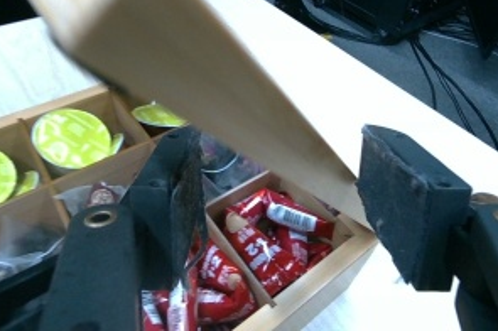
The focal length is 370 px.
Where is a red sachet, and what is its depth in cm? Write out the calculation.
Position in the image: (276, 267)
Edges: (226, 220), (288, 282)
Size in the image = √((288 - 226)² + (282 - 220)²) = 88 px
True size ≈ 5.2 cm
Distance from the camera = focal length · true size / size in the image = 370 · 5.2 / 88 = 21.9 cm
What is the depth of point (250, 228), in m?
0.223
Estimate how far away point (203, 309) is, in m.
0.196
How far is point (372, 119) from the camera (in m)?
0.416
